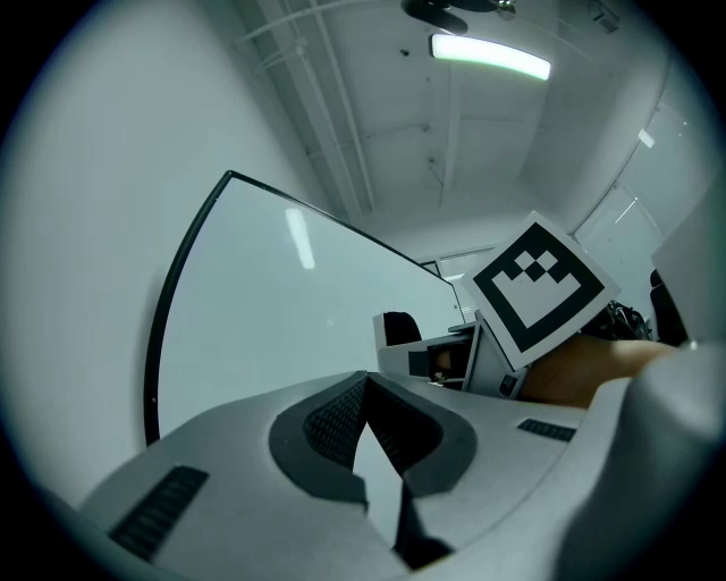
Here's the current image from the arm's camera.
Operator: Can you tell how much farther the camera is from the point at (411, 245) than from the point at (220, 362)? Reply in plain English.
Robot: Taking the point at (220, 362) as the reference, the point at (411, 245) is farther away by 2.0m.
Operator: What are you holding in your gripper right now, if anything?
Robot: Nothing that I can see.
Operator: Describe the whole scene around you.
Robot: I'm in a pale indoor room with a high ceiling that has exposed pipes or beams and a bright rectangular light. A big glossy panel with a dark frame stands near the wall, and a black-and-white patterned marker is tilted on the right. Some grey furniture and a tan surface sit behind my gripper.
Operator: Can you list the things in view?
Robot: I can see a large dark-framed glossy panel, a square black-and-white marker, a ceiling light, some grey furniture, a tan surface and my own gripper.
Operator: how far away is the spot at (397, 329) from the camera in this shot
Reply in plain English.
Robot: The spot at (397, 329) has a depth from the camera of 0.2m.
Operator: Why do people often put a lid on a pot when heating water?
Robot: A lid traps heat and steam, so the water comes to a boil faster.
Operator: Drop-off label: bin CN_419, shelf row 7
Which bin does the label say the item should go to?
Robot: The label says it should go to bin CN_419.
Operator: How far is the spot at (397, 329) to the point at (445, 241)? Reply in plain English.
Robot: The distance separating the spot at (397, 329) and the point at (445, 241) is roughly 2.2m.
